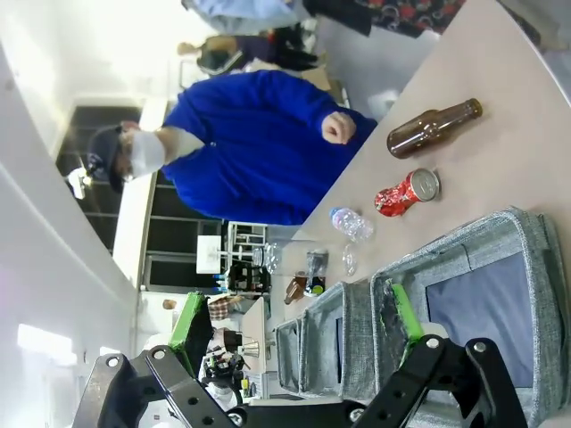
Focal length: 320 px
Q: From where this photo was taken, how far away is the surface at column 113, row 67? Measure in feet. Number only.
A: 12.9
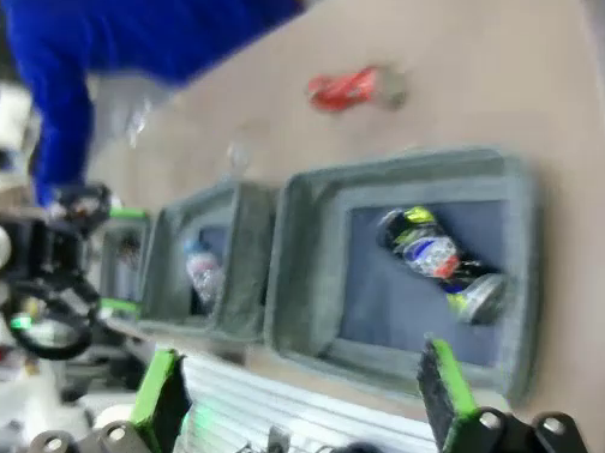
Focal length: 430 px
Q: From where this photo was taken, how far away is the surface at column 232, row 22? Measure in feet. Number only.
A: 3.2
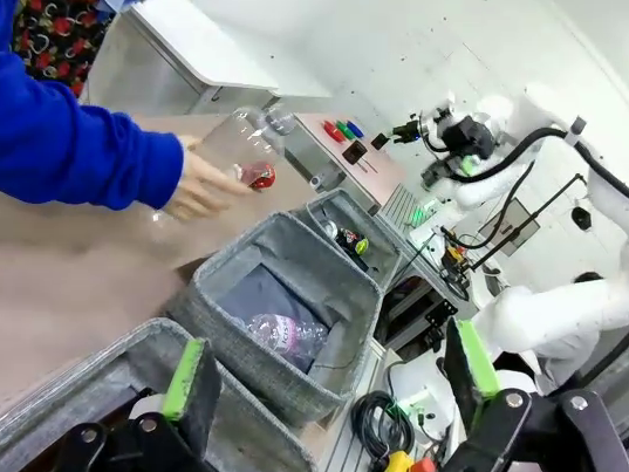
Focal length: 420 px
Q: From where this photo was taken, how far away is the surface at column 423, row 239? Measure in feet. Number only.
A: 6.3
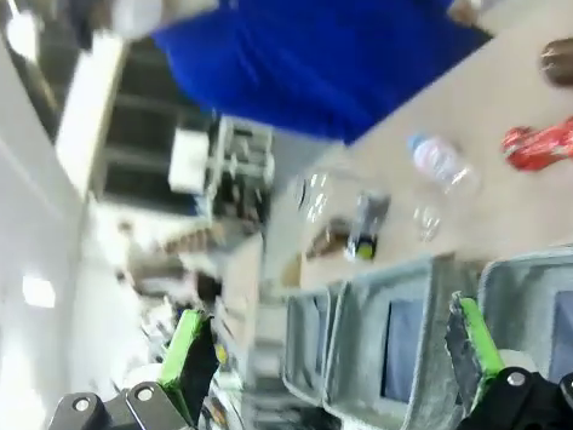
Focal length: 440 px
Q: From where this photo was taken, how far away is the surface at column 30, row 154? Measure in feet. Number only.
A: 12.2
